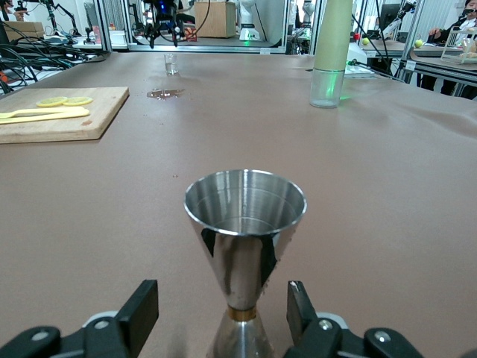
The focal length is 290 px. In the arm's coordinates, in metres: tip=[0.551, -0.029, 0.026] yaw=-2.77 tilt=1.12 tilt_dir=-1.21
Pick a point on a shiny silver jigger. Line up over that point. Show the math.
Shiny silver jigger: pixel (246, 223)
Where the gripper would land: (222, 291)
Error right in the image ≈ 0.013 m
Error up in the image ≈ -0.009 m (measured parallel to the ground, though from here the point appears above the landing spot)
Image right, in the arm's axes = (cos(yaw), sin(yaw)) = (cos(-2.77), sin(-2.77)) = (-0.932, -0.363)
Image up, in the arm's axes = (-sin(yaw), cos(yaw)) = (0.363, -0.932)
Move = error right × image right + error up × image up = 0.013 × (-0.932, -0.363) + (-0.009) × (0.363, -0.932) = (-0.015, 0.004) m
Goal = tip + move = (0.551, -0.029) + (-0.015, 0.004) = (0.536, -0.025) m
Distance to move = √((-0.015)² + 0.004²) = 0.016 m
Already lined up (within 0.02 m)? 0.016 < 0.02, so yes
